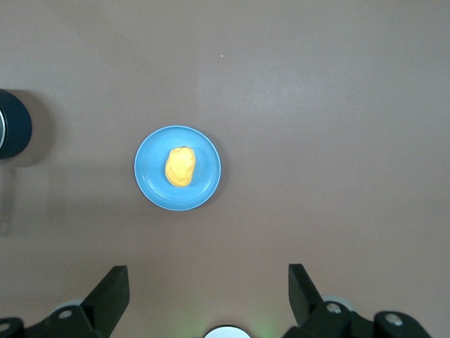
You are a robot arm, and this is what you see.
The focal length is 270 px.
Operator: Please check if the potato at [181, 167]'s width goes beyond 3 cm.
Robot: yes
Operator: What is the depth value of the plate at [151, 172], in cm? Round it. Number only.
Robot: 64
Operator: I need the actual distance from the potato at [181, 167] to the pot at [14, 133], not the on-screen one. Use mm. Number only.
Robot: 355
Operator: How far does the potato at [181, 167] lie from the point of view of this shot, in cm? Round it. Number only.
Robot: 60
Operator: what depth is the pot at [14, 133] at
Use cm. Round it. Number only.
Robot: 57
